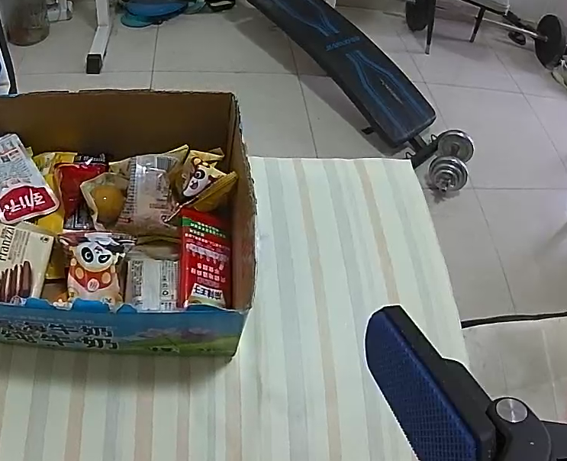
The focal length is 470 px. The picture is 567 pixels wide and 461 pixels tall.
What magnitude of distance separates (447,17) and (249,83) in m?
1.27

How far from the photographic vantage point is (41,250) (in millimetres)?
423

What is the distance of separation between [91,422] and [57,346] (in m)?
0.09

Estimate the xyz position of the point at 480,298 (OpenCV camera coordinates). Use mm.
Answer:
(629, 223, 1400)

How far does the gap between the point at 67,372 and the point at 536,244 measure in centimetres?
159.6

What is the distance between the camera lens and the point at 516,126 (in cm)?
189.0

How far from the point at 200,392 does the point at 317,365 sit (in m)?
0.12

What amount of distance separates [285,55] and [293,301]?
159.7 cm

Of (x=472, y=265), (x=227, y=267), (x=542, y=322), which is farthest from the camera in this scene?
(x=472, y=265)

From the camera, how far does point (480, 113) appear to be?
188.9cm

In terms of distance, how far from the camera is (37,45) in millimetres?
1705

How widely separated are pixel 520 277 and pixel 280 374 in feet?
4.20

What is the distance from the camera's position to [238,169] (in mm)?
484

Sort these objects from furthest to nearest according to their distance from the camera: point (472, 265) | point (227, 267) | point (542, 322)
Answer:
point (472, 265), point (542, 322), point (227, 267)

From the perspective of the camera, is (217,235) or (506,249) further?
(506,249)

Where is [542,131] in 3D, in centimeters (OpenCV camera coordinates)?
(120.6, -39.3, 190.2)

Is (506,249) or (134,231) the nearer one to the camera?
(134,231)

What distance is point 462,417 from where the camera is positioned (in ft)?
0.28

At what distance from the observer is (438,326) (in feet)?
1.73

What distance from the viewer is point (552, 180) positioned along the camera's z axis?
174.0 centimetres

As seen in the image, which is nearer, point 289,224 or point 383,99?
point 289,224

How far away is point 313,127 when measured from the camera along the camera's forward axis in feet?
5.54

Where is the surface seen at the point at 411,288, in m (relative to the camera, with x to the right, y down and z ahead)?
(0.155, 0.070, 0.552)
